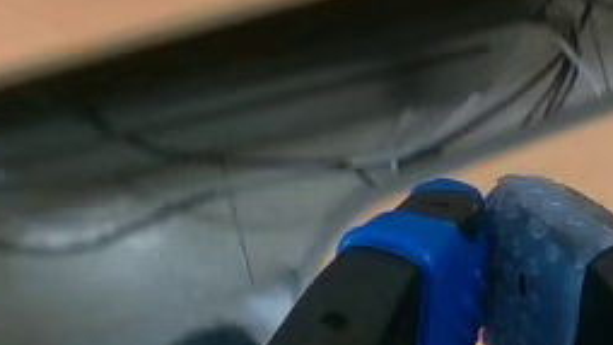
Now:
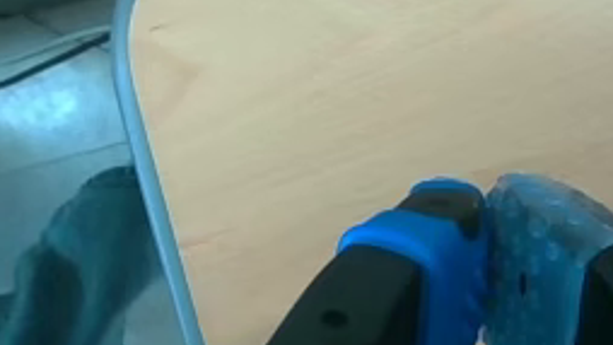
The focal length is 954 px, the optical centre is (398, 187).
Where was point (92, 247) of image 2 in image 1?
out of view
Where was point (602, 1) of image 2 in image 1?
out of view
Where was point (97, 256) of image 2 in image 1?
out of view
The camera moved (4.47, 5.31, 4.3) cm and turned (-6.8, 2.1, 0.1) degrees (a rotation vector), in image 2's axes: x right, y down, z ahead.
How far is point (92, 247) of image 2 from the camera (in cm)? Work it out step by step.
In image 1: out of view, so can't triangulate
Depth ≈ 86.7 cm
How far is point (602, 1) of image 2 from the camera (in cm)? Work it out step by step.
In image 1: out of view, so can't triangulate
Depth ≈ 31.8 cm
